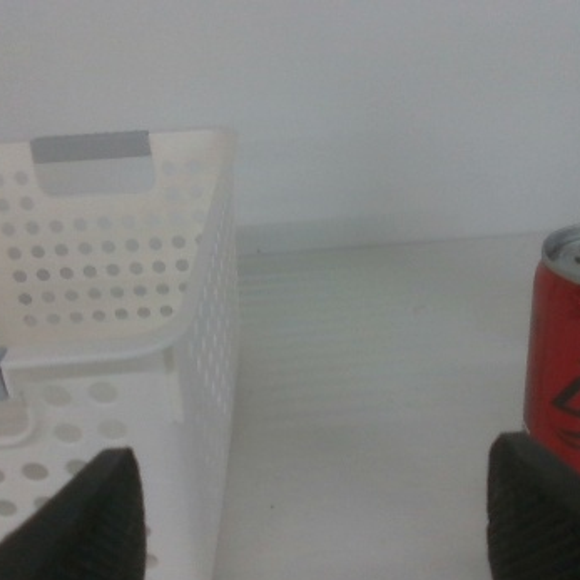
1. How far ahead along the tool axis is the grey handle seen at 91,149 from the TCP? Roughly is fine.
Roughly 14 in ahead of the tips.
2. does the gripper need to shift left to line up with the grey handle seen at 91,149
Yes
